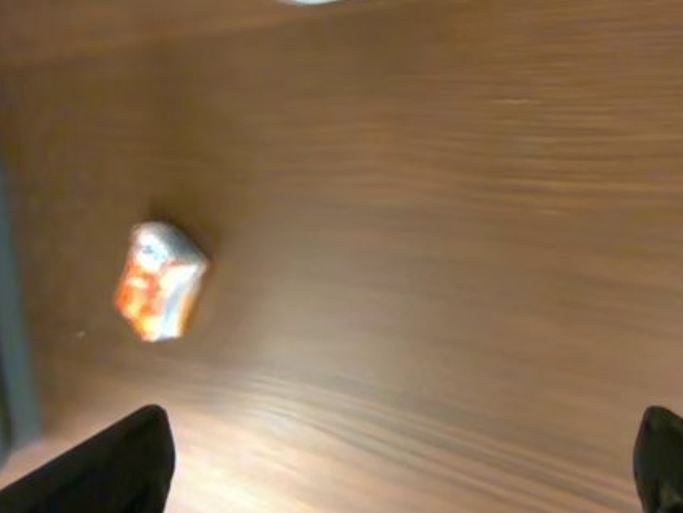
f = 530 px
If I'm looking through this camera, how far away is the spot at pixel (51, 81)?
47 centimeters
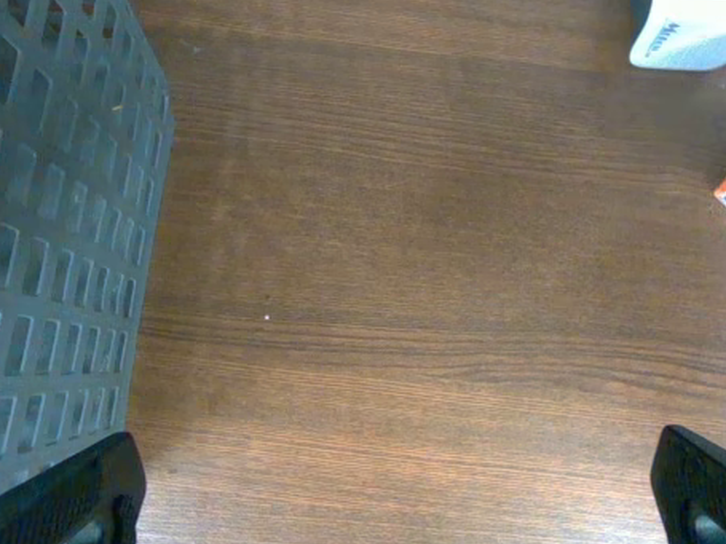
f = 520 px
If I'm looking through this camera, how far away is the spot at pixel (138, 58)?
36 centimeters
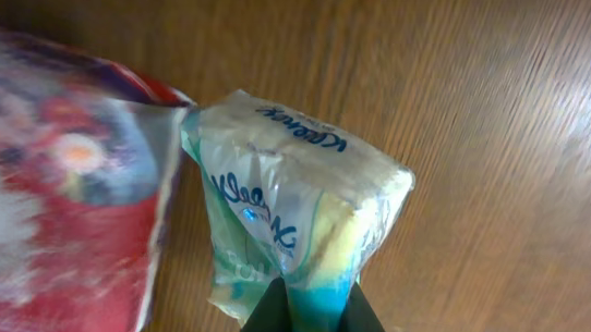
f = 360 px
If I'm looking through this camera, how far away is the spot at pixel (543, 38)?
14 centimeters
